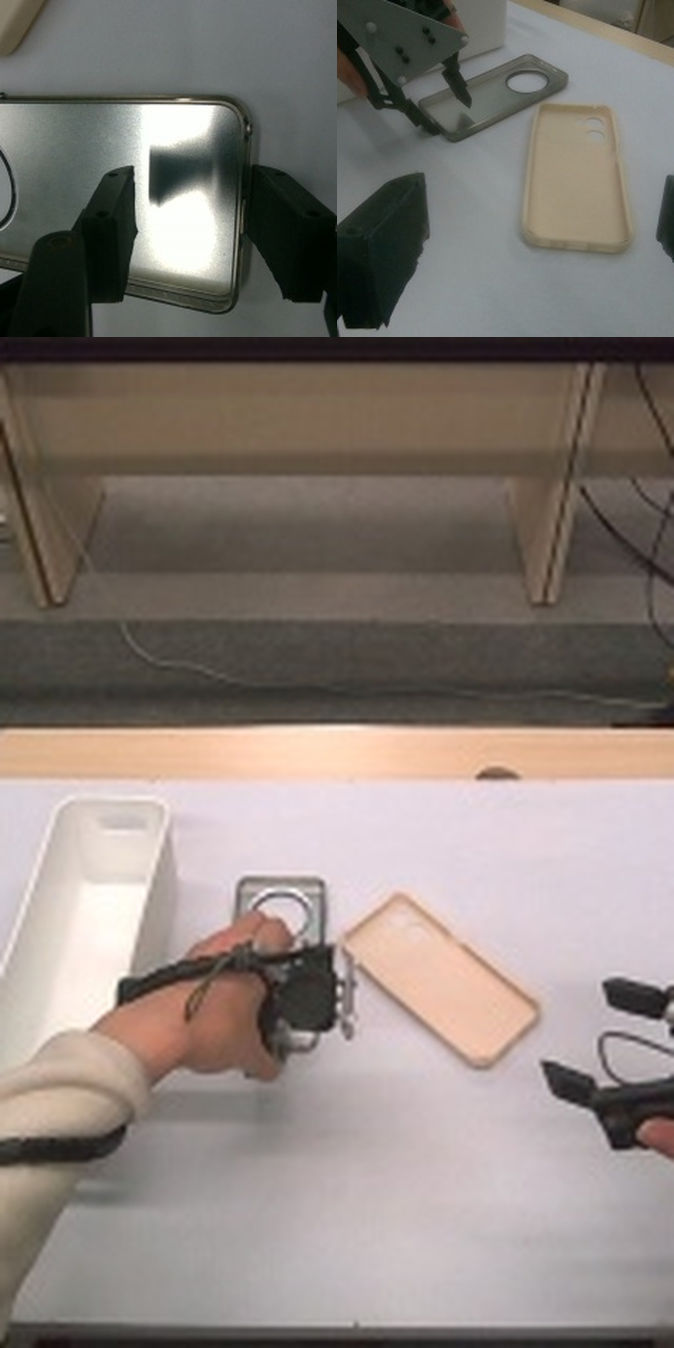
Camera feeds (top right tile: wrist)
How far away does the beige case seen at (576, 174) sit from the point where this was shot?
Close to 26.8 cm.

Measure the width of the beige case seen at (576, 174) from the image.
Close to 8.4 cm.

